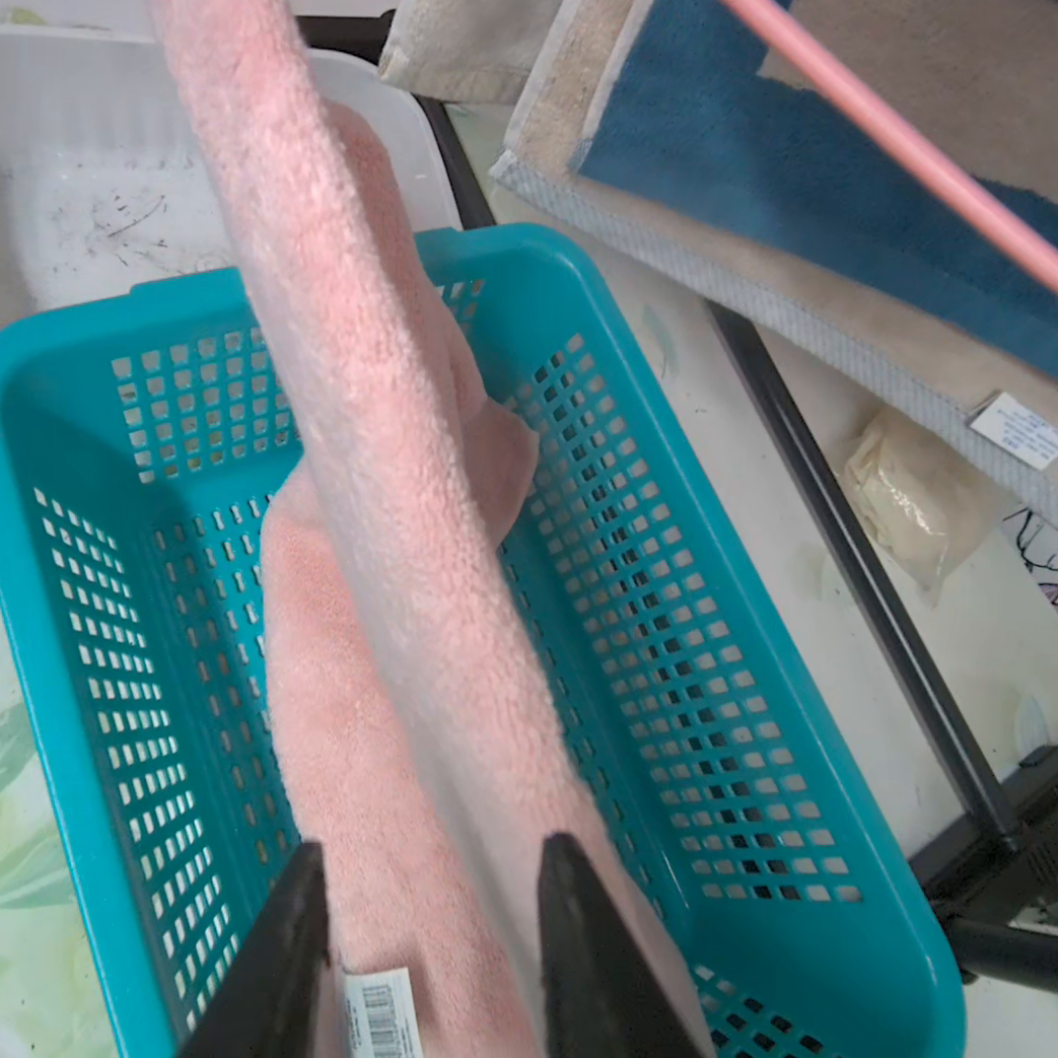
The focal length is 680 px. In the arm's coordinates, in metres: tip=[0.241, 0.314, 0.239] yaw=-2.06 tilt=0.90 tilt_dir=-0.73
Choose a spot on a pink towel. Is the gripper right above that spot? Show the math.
Pink towel: pixel (359, 366)
Going straight down, the gripper lands at: (288, 815)
Error right in the picture ≈ -0.015 m (measured parallel to the ground, though from here the point appears right of the landing spot)
Error up in the picture ≈ 0.073 m
Picture right, in the arm's axes = (cos(yaw), sin(yaw)) = (cos(-2.06), sin(-2.06)) = (-0.470, -0.883)
Picture up, in the arm's axes = (-sin(yaw), cos(yaw)) = (0.883, -0.470)
Move = error right × picture right + error up × picture up = -0.015 × (-0.470, -0.883) + 0.073 × (0.883, -0.470) = (0.072, -0.021) m
New position = tip + move = (0.241, 0.314) + (0.072, -0.021) = (0.313, 0.293) m
Distance to move = √(0.072² + (-0.021)²) = 0.075 m
Lined up (within 0.02 m)? 0.075 ≥ 0.02, so no
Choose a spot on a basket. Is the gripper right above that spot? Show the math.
Basket: pixel (122, 413)
Going straight down, the gripper lands at: (288, 815)
Error right in the picture ≈ -0.082 m
Error up in the picture ≈ 0.134 m
Picture right, in the arm's axes = (cos(yaw), sin(yaw)) = (cos(-2.06), sin(-2.06)) = (-0.470, -0.883)
Picture up, in the arm's axes = (-sin(yaw), cos(yaw)) = (0.883, -0.470)
Move = error right × picture right + error up × picture up = -0.082 × (-0.470, -0.883) + 0.134 × (0.883, -0.470) = (0.157, 0.009) m
New position = tip + move = (0.241, 0.314) + (0.157, 0.009) = (0.398, 0.323) m
Distance to move = √(0.157² + 0.009²) = 0.157 m
Lined up (within 0.02 m)? 0.157 ≥ 0.02, so no
